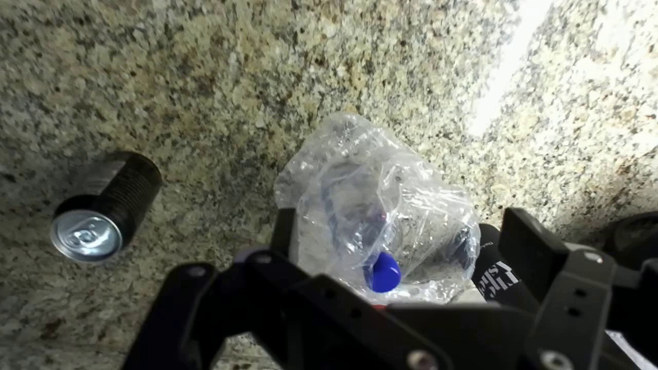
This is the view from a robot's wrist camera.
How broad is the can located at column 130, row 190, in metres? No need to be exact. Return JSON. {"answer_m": 0.06}
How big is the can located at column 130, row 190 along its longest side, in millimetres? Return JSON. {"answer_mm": 126}
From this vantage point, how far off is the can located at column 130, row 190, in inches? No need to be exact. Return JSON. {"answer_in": 14}
